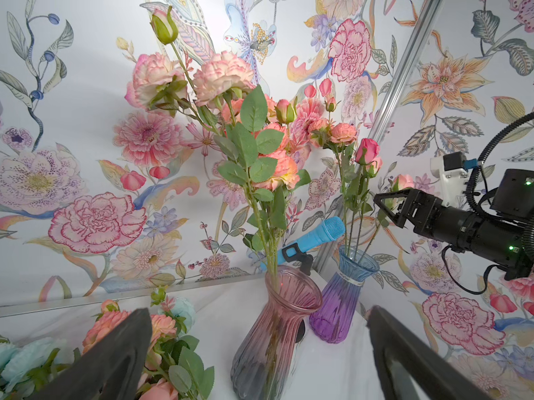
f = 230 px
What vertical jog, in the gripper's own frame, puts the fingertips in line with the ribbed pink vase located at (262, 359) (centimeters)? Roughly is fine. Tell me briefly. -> Move 30 cm down.
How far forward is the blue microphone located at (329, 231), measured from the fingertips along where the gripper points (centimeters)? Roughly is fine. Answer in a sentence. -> To be level with the blue microphone located at (329, 231), the gripper must still advance 34 cm.
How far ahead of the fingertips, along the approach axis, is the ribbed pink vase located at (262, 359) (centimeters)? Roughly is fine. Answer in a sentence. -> For the fingertips to be even with the ribbed pink vase located at (262, 359), the arm must advance 15 cm.
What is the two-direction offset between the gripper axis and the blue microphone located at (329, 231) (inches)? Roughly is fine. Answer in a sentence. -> The gripper should go 6 in to the right and 8 in down.
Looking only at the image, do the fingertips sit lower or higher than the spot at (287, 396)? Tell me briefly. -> The fingertips are higher in the image.
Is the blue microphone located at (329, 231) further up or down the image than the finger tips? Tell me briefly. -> The blue microphone located at (329, 231) is further up in the image.
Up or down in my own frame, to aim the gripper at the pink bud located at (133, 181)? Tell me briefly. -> Go down.
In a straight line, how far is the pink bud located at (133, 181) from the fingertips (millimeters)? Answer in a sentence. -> The straight-line distance between the gripper tips and the pink bud located at (133, 181) is 450 mm.
